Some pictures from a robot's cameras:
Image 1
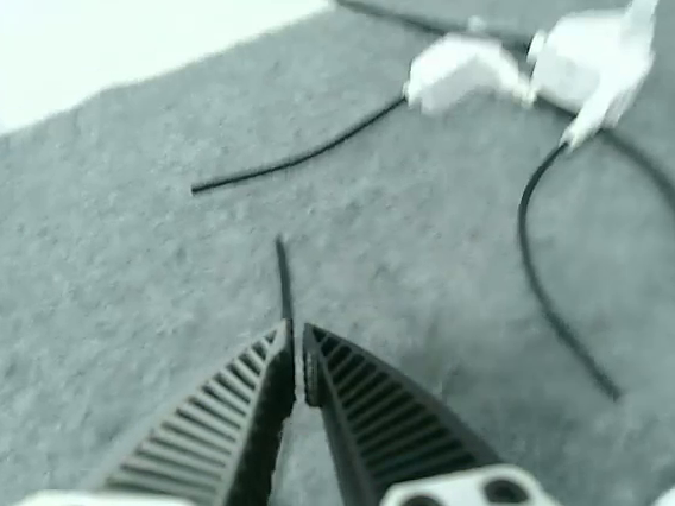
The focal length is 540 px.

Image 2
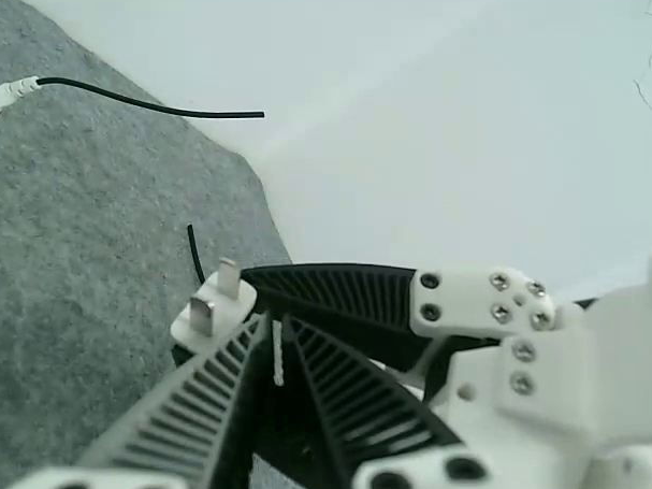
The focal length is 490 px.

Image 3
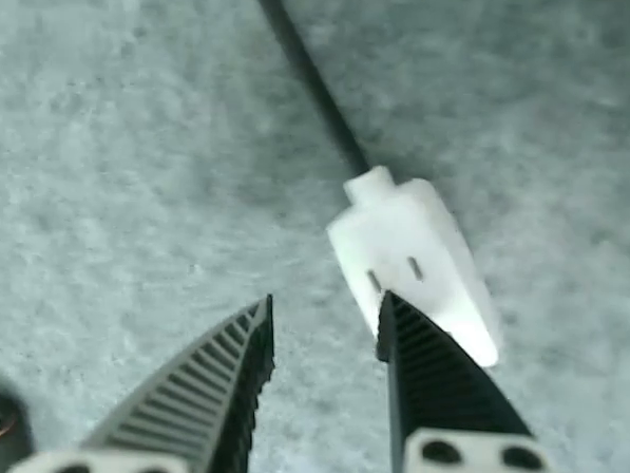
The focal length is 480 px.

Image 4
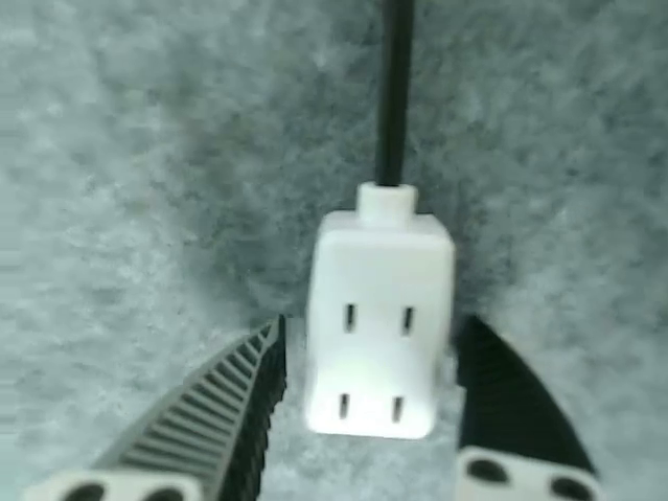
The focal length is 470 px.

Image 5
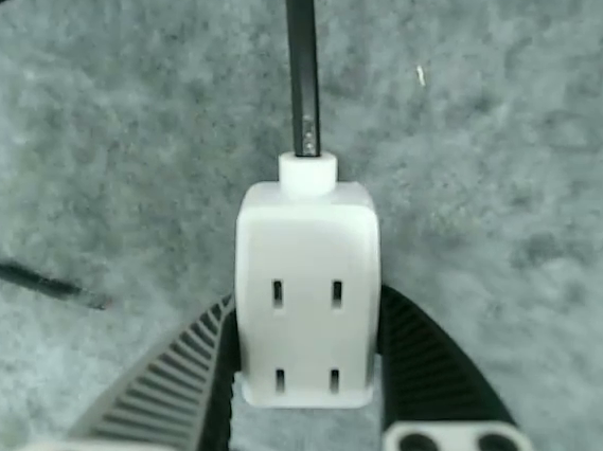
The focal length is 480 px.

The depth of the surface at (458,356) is 9.7 centimetres.
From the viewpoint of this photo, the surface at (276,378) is 11.3 centimetres away.
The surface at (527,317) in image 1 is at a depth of 20.3 centimetres.
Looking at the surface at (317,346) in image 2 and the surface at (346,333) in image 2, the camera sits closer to the surface at (317,346) in image 2.
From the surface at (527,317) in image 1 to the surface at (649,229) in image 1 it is 6.1 centimetres.
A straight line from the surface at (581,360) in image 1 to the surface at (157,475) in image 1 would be 15.9 centimetres long.
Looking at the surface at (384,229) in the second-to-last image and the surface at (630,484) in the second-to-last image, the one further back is the surface at (630,484) in the second-to-last image.
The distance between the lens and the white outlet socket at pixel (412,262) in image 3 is 14.2 centimetres.
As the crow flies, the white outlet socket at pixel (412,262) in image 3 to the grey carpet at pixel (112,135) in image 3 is 11.7 centimetres.
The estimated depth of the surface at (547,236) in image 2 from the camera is 62.2 centimetres.
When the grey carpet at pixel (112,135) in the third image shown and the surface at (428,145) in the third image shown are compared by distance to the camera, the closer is the surface at (428,145) in the third image shown.
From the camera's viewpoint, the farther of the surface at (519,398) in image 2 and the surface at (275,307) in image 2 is the surface at (275,307) in image 2.
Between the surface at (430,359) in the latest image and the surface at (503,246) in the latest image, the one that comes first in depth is the surface at (430,359) in the latest image.
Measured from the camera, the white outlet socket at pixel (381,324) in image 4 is 11.1 centimetres away.
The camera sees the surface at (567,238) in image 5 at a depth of 11.8 centimetres.
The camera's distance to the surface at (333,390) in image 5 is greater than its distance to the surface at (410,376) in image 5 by 2.1 centimetres.
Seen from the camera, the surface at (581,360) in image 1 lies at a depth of 19.3 centimetres.
